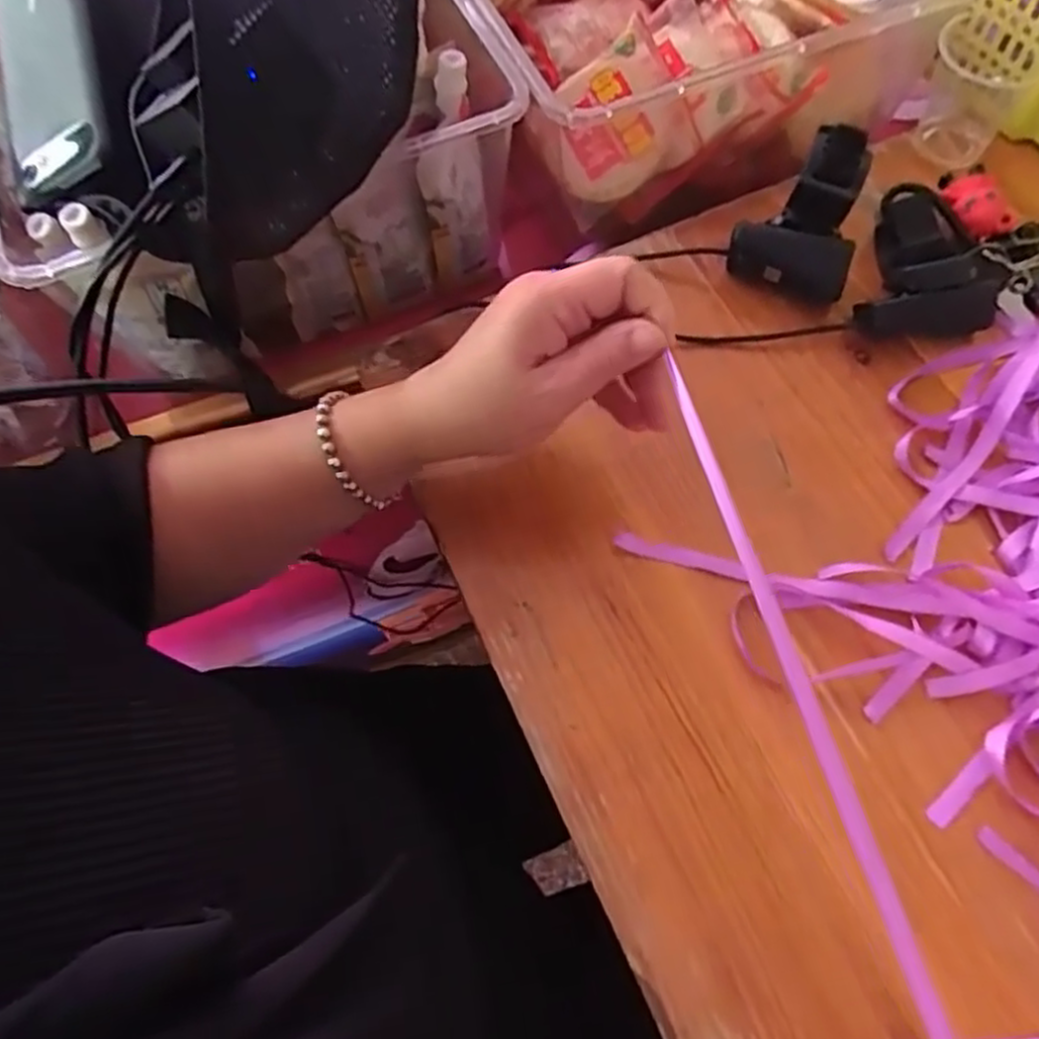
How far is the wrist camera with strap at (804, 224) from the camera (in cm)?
44.6
